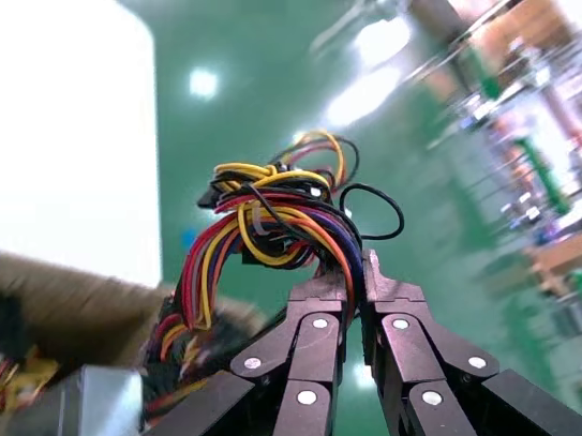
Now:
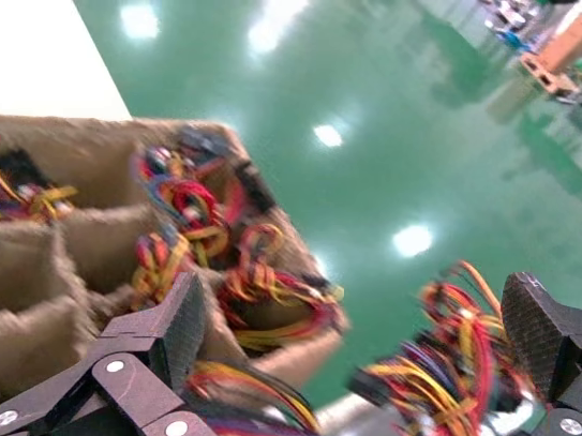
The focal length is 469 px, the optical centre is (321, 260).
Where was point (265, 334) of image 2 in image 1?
out of view
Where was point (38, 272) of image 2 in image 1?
out of view
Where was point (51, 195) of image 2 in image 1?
[20, 381]
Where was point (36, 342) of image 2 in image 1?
out of view
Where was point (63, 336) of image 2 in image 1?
out of view
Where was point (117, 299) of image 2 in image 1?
out of view
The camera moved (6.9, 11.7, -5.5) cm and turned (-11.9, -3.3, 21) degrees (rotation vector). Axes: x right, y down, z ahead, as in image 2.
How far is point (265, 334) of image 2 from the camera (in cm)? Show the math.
In image 1: out of view, so can't triangulate
Depth ≈ 42.3 cm
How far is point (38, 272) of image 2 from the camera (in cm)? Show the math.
In image 1: out of view, so can't triangulate
Depth ≈ 37.0 cm
